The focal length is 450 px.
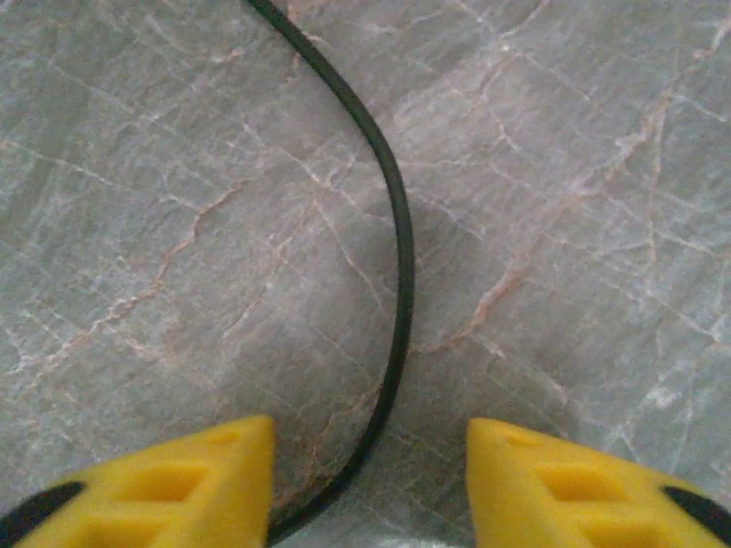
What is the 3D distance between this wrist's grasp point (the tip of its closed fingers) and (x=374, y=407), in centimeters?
0.6

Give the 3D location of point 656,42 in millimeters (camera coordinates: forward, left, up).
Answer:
(88, -57, 45)

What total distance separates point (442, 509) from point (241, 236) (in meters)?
0.072

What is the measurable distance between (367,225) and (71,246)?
0.065m

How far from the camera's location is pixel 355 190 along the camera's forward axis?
93 millimetres

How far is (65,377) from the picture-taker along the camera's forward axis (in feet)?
0.323

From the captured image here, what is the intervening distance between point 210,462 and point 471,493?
0.052 metres

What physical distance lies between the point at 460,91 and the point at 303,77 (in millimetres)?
33

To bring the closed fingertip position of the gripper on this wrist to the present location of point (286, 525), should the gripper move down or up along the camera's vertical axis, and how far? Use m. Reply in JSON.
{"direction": "down", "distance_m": 0.020}

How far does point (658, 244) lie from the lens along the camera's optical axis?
0.089m

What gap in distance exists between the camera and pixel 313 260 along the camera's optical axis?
0.094 m

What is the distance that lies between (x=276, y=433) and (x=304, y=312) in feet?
0.089

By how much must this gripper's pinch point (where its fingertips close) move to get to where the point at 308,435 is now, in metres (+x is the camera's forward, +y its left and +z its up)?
(0.002, 0.013, 0.000)

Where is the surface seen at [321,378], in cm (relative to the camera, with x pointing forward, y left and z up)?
(9.5, 1.0, -2.3)

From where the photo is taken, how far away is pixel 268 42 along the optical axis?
0.092 meters

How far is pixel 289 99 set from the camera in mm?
93

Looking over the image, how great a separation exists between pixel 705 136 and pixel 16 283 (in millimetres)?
148

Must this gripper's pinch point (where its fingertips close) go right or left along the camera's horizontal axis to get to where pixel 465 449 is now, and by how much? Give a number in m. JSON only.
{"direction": "right", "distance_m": 0.020}

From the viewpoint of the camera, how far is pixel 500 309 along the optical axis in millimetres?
92

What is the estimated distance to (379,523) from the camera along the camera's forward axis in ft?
0.313

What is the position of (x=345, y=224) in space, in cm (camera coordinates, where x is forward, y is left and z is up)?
(9.3, 0.5, 1.0)

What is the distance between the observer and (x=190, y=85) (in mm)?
94
